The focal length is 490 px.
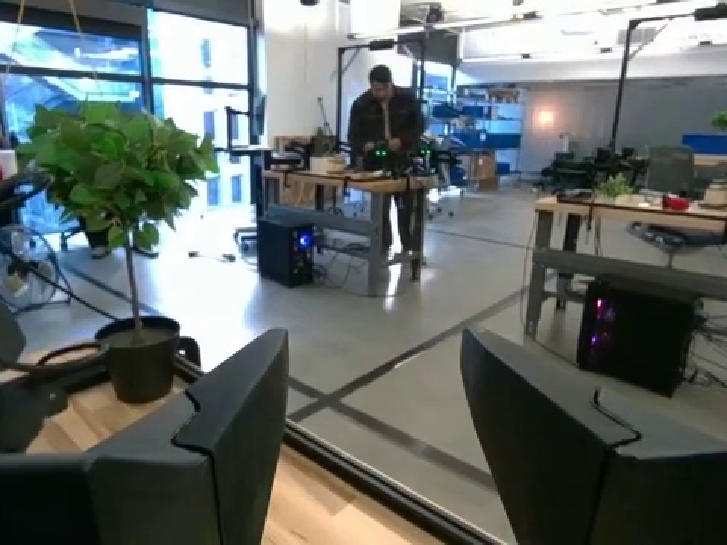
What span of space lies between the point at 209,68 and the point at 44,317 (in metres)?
3.223

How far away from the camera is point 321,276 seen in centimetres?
396.9

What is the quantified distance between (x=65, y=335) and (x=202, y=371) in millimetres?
2539

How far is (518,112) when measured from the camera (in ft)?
17.398

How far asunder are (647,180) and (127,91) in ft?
14.640

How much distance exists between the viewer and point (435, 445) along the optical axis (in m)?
2.068

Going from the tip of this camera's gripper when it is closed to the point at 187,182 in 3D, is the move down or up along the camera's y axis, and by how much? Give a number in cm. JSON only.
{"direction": "up", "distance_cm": 13.3}

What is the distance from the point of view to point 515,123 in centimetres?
531.7

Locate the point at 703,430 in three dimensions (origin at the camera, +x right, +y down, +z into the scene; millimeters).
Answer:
(1528, 713, 2294)

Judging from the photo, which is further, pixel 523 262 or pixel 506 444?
pixel 523 262

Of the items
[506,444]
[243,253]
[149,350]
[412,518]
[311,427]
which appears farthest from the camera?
[243,253]

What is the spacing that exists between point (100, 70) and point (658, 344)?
16.182 ft

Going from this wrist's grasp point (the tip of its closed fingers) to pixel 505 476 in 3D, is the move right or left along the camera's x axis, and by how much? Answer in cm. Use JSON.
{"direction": "right", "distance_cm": 2.1}

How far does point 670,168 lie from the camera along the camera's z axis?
3.086m

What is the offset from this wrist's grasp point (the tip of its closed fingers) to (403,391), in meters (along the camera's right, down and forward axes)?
(0.190, 0.570, 2.358)

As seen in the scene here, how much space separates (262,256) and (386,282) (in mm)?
1014

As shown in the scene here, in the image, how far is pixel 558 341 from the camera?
3.070 metres

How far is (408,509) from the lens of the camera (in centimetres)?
52.4

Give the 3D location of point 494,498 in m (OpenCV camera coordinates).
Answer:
(0.468, 0.812, 1.798)

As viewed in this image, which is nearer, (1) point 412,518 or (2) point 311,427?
(1) point 412,518

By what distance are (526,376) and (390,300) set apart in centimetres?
357.1

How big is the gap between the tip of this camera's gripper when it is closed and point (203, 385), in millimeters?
45

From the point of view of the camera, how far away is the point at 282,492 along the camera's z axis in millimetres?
551

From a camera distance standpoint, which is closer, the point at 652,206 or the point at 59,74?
the point at 652,206

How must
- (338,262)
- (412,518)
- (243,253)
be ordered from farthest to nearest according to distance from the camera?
(243,253), (338,262), (412,518)

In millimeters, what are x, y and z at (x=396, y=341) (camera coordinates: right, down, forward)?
(191, 414, 2998)

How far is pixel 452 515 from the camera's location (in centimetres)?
51.4
